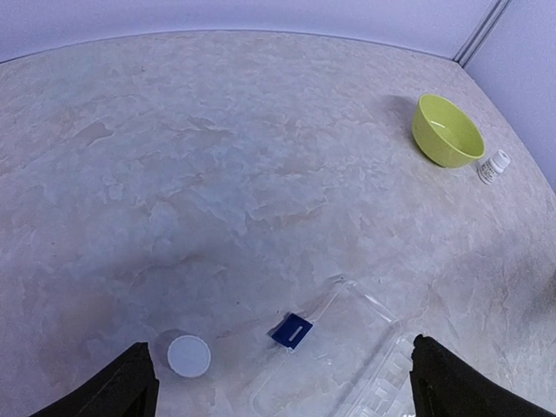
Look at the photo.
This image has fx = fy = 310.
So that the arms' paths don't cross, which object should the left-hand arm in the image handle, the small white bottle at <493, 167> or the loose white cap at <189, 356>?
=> the loose white cap
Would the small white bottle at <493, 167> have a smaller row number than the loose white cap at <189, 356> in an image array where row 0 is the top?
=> yes
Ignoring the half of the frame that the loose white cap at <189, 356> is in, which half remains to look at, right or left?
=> right
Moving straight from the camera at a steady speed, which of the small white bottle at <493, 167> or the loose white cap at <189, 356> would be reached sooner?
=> the loose white cap
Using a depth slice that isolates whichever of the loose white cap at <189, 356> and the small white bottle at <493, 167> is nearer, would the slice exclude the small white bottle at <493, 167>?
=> yes
